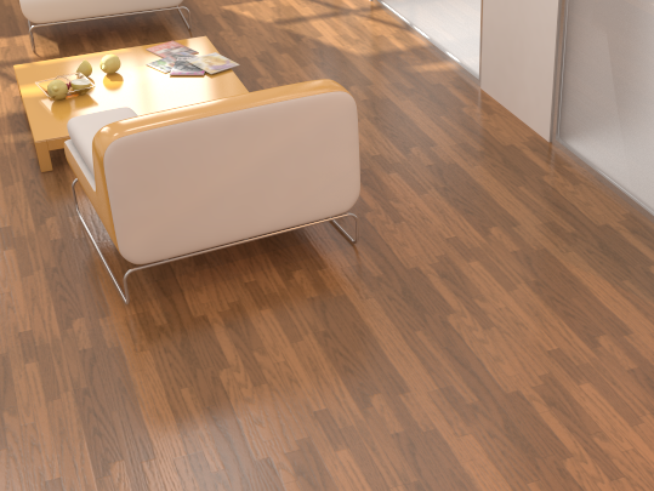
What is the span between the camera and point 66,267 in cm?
408

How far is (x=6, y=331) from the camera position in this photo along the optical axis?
3.72 metres

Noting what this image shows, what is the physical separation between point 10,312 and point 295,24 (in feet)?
10.2

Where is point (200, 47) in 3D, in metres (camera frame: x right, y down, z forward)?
(-0.65, -1.02, 5.64)

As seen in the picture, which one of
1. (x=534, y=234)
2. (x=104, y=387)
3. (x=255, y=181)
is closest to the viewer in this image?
(x=104, y=387)

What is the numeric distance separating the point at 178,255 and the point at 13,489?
1.05 m

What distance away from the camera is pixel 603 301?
369 cm

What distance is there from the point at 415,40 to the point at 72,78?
192 centimetres

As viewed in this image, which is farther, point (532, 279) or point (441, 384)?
point (532, 279)

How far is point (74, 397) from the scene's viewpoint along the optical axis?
3384 mm

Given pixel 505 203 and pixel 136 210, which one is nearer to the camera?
pixel 136 210

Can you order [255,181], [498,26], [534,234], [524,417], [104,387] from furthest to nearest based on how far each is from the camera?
[498,26] > [534,234] > [255,181] > [104,387] > [524,417]

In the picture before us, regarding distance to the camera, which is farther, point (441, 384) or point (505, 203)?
point (505, 203)

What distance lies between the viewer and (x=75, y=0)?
6039 millimetres

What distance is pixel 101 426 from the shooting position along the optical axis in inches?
128

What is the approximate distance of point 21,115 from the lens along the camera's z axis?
537cm

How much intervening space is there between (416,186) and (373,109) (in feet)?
2.74

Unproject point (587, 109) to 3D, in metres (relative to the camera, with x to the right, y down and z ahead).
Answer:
(1.09, -0.57, 4.48)

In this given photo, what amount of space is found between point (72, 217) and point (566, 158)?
2.11m

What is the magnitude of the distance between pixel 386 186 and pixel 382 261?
2.00 ft

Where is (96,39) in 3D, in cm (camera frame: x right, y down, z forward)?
(-132, -118, 629)

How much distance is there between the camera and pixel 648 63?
3990mm

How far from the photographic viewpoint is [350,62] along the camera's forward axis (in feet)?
19.0
